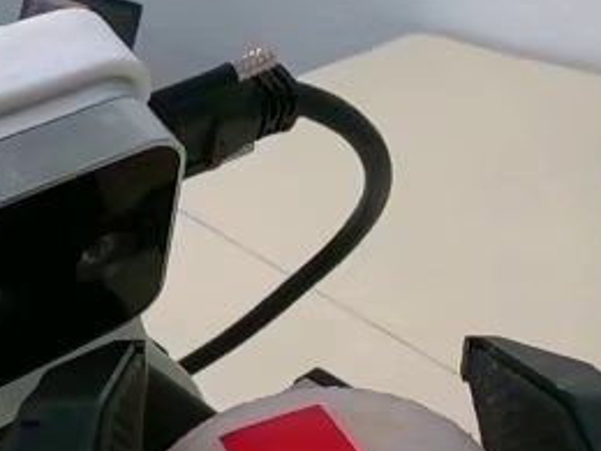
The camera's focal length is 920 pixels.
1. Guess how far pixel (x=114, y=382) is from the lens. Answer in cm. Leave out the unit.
8.4
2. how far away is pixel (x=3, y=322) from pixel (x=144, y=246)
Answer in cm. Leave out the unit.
2.3
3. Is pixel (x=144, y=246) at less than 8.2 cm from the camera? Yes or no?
No.
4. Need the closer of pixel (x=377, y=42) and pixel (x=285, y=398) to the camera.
pixel (x=285, y=398)
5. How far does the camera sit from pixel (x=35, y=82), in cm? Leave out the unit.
11.8
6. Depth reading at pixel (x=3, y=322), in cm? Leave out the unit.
12.0
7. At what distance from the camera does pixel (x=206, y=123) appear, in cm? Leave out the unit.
15.0
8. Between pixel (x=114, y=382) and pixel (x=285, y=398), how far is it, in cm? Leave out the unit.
2.2
